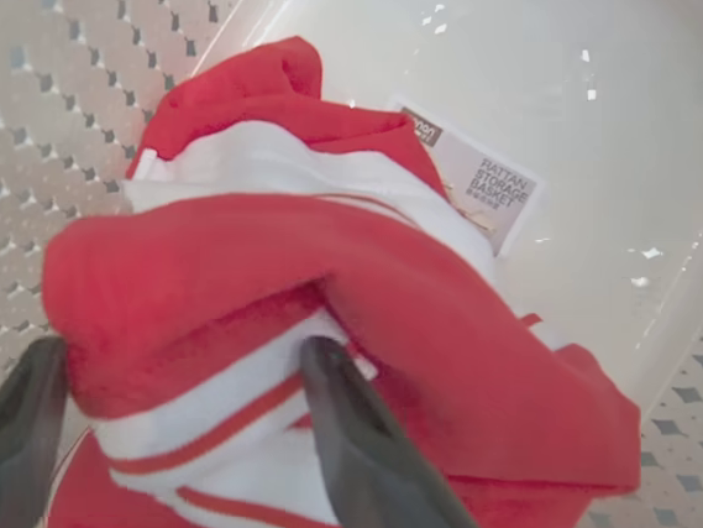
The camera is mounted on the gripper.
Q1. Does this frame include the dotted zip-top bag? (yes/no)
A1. no

Q2. Locate the label sticker with one point. If something is missing from the image, reply missing.
A2. (488, 192)

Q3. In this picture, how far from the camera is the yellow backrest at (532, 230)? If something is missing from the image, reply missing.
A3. missing

Q4. Tell me the distance from the camera to point (266, 55).
A4. Point (266, 55) is at a depth of 0.20 metres.

Q5. Please give distance of point (662, 419) from point (690, 302).
A5. Straight-line distance, point (662, 419) to point (690, 302): 0.04 metres.

